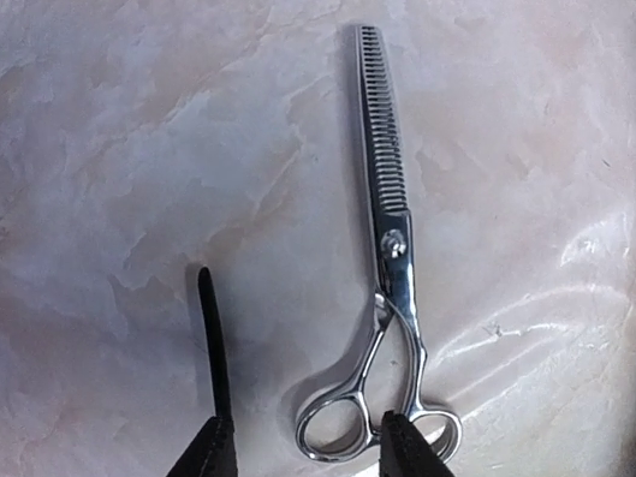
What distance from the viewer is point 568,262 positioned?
0.431 feet

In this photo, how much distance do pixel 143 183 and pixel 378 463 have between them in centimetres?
12.5

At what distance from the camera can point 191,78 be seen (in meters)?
0.13

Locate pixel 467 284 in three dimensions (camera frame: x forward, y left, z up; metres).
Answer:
(0.132, -0.048, -0.015)

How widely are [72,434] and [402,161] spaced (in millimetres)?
159

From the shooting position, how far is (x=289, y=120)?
0.427 feet

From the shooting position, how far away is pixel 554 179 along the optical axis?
0.13 metres

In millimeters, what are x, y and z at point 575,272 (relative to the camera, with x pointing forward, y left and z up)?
(132, -91, -12)

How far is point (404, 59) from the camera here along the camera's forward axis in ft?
0.42

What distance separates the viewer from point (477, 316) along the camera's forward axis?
0.13 meters

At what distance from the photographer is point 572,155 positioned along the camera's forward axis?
0.13 m

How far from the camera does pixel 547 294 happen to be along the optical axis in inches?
5.20

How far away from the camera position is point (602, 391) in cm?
13.3

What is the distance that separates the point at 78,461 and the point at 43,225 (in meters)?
0.10

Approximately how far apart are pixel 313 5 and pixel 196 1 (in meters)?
0.04

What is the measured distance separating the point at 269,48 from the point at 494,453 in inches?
6.44

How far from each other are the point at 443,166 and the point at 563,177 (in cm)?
4.6

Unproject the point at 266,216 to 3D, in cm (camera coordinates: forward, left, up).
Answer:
(13.2, 1.6, 0.7)
